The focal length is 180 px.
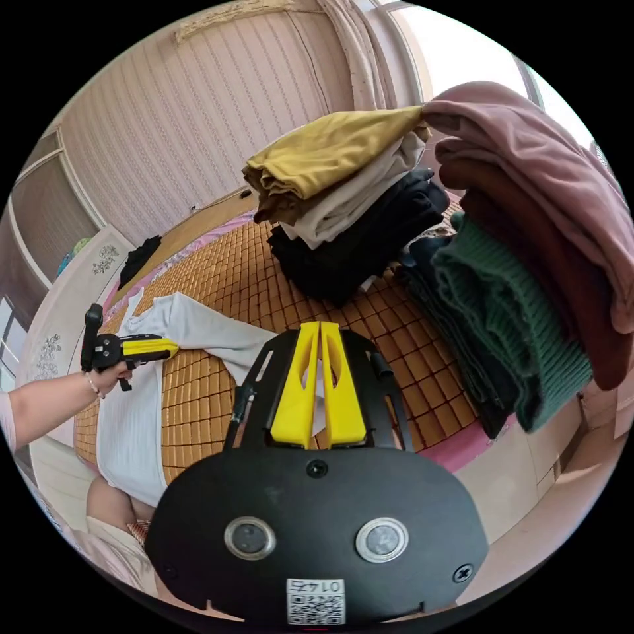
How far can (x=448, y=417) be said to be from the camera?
150mm

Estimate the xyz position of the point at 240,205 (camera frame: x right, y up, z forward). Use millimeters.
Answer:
(-387, 586, 764)

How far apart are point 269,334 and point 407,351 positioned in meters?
0.191

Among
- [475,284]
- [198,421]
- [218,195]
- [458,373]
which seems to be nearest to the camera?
[475,284]

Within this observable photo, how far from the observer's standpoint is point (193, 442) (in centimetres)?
19.7

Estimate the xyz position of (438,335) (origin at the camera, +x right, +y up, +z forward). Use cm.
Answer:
(14.9, -1.4, 20.0)

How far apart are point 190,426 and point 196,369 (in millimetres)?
95

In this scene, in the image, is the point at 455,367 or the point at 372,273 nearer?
the point at 455,367

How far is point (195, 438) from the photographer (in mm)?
200

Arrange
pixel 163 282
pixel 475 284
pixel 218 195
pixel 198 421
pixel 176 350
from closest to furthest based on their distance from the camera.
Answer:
pixel 475 284 → pixel 198 421 → pixel 176 350 → pixel 163 282 → pixel 218 195

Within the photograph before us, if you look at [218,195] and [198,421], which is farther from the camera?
[218,195]

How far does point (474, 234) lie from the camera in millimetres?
118

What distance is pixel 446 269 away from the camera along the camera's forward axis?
13.1 cm

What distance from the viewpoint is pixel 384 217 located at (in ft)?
0.673

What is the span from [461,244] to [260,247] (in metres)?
0.434

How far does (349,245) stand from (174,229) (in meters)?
1.581

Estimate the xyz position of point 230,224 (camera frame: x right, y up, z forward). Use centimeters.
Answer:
(-34.8, 39.2, 62.5)

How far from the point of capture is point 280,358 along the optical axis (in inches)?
3.46

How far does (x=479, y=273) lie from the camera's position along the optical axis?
104 mm

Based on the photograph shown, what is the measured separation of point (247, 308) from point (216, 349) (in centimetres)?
9.1

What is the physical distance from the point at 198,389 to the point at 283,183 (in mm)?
306

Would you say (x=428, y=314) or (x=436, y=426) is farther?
(x=428, y=314)

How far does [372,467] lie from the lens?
0.141 ft
